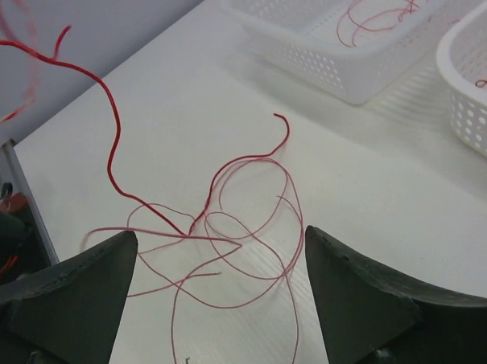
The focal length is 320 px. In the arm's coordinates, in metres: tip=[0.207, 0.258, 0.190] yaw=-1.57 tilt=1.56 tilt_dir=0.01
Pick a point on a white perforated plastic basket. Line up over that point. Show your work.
White perforated plastic basket: at (292, 32)
Spot straight below the gripper: (288, 333)
Error right in the picture ≈ 0.059 m
Error up in the picture ≈ 0.266 m
Picture right, in the arm's axes = (cos(yaw), sin(yaw)) = (cos(-1.57), sin(-1.57)) = (0.001, -1.000)
Picture up, in the arm's axes = (-sin(yaw), cos(yaw)) = (1.000, 0.001)
Move = error right × picture right + error up × picture up = 0.059 × (0.001, -1.000) + 0.266 × (1.000, 0.001) = (0.266, -0.059) m
Target = tip + move = (0.207, 0.258) + (0.266, -0.059) = (0.473, 0.199) m
Length of the move = √(0.266² + (-0.059)²) = 0.272 m
Lined up before the move (within 0.02 m)? 0.272 ≥ 0.02, so no
